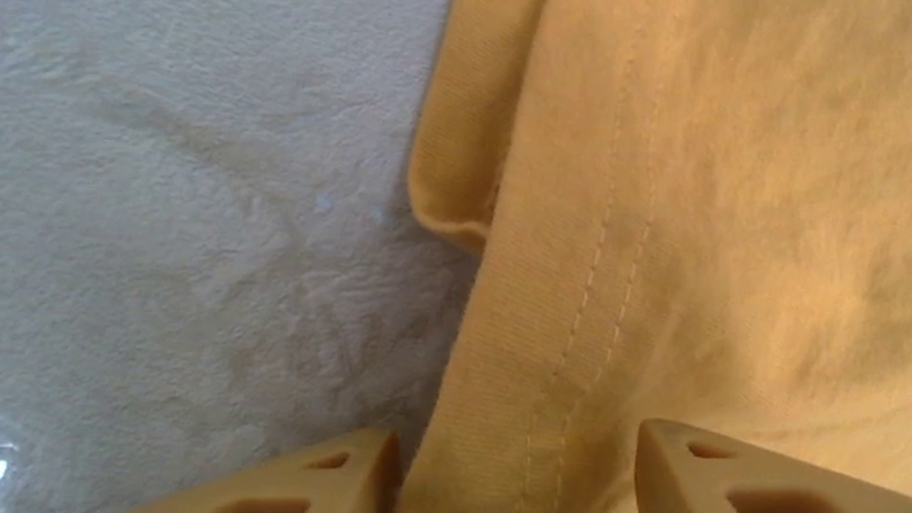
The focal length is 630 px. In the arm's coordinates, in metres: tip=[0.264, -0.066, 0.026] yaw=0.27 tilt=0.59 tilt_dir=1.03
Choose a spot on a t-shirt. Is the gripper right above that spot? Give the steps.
T-shirt: at (756, 131)
Spot straight below the gripper: (513, 451)
Offset right in the picture ≈ 0.046 m
Offset up in the picture ≈ 0.050 m
Picture right, in the arm's axes = (cos(yaw), sin(yaw)) = (cos(0.27), sin(0.27)) = (0.964, 0.267)
Picture up, in the arm's axes = (-sin(yaw), cos(yaw)) = (-0.267, 0.964)
Move = offset right × picture right + offset up × picture up = 0.046 × (0.964, 0.267) + 0.050 × (-0.267, 0.964) = (0.031, 0.060) m
New position = tip + move = (0.264, -0.066) + (0.031, 0.060) = (0.295, -0.006) m
Length of the move = √(0.031² + 0.060²) = 0.068 m
Lined up (within 0.02 m)? 0.068 ≥ 0.02, so no
